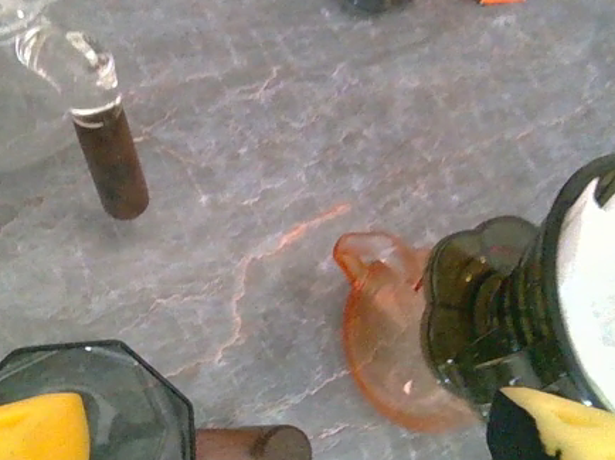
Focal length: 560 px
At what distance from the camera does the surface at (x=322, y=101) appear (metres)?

0.357 m

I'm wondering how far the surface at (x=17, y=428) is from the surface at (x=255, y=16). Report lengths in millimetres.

323 mm

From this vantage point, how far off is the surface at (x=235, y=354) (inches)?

11.6 in

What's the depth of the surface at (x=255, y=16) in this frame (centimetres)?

35.4 cm

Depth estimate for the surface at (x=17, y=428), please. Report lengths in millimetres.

76 mm

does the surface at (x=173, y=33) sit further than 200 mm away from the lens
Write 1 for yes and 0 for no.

1

